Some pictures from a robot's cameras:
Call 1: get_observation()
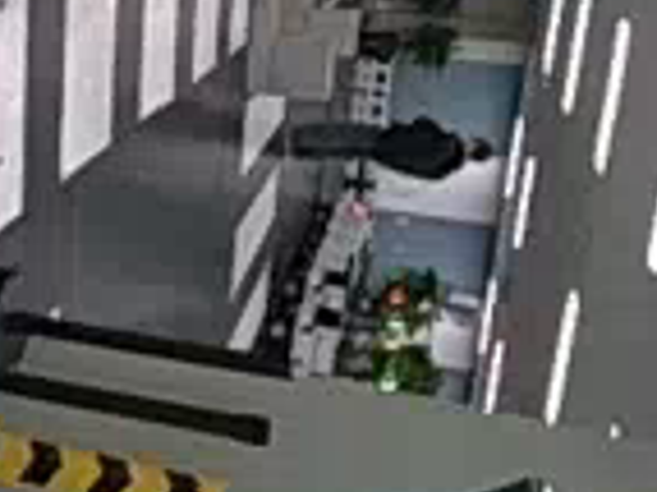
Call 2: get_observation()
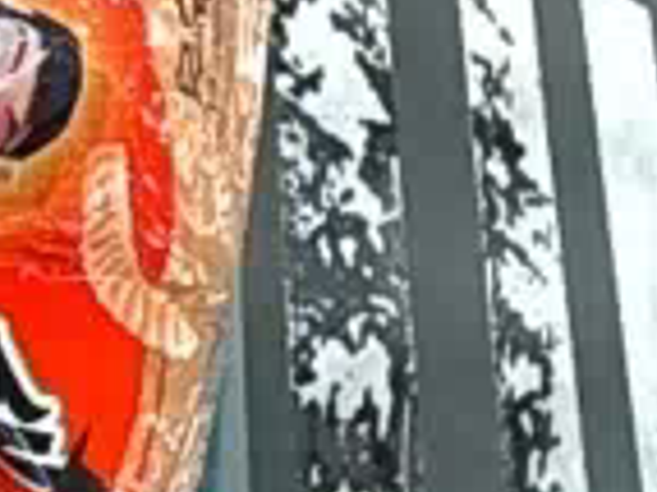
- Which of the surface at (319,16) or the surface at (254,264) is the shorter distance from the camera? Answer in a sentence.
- Comparing the surface at (319,16) and the surface at (254,264), the smaller distance from the camera belongs to the surface at (254,264).
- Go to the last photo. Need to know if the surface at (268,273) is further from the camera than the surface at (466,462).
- nope
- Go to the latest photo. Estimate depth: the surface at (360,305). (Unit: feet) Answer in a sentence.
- Seen from the camera, the surface at (360,305) lies at a depth of 6.6 feet.
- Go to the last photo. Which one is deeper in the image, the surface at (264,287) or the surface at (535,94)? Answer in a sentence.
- In terms of distance to the camera, between the surface at (535,94) and the surface at (264,287) the larger belongs to the surface at (535,94).
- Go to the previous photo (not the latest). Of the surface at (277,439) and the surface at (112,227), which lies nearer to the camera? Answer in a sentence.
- Comparing the surface at (277,439) and the surface at (112,227), the smaller distance from the camera belongs to the surface at (277,439).
